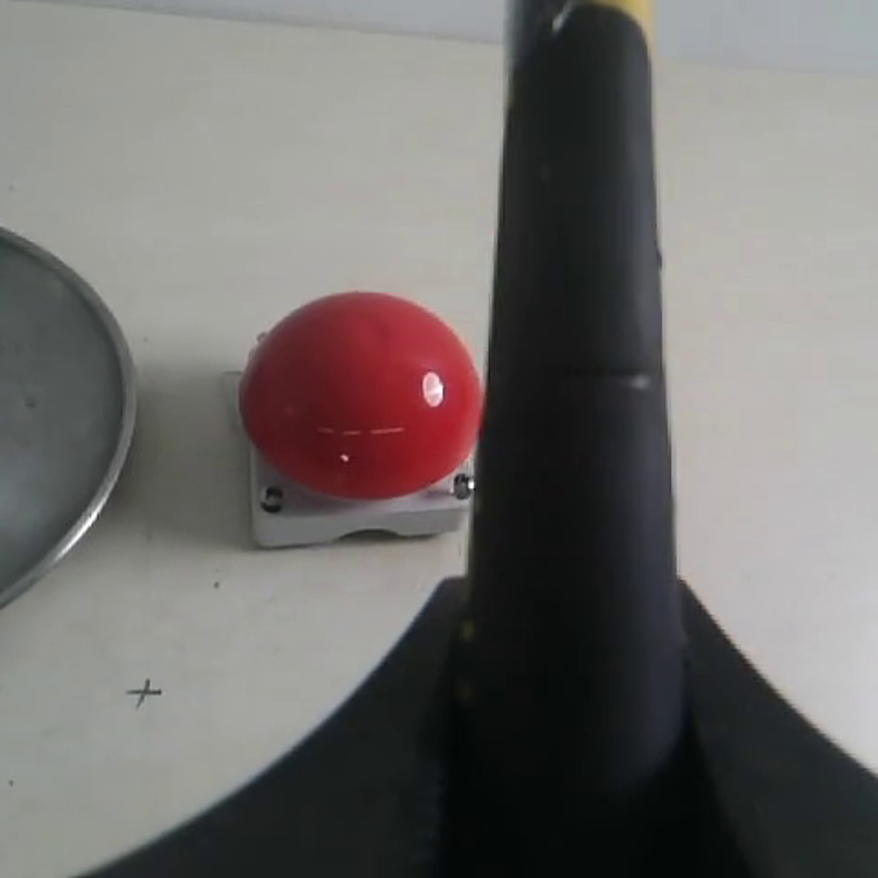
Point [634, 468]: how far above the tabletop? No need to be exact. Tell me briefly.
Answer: Its height is 264 millimeters.
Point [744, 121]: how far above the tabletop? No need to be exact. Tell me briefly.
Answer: It's 0 millimeters up.
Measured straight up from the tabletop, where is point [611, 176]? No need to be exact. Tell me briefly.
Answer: Its height is 272 millimeters.
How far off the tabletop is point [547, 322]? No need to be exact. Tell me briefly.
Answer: It's 266 millimeters up.
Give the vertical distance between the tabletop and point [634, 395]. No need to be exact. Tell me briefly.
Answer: Its height is 266 millimeters.
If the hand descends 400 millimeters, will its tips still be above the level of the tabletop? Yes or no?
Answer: No.
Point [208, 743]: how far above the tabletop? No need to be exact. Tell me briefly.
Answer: It's 0 millimeters up.
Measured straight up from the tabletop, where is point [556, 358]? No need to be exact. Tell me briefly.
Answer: It's 265 millimeters up.
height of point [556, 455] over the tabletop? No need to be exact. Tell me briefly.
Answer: Its height is 263 millimeters.
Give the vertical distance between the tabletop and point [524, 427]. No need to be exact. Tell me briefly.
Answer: Its height is 262 millimeters.
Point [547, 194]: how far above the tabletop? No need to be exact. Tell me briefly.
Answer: It's 269 millimeters up.
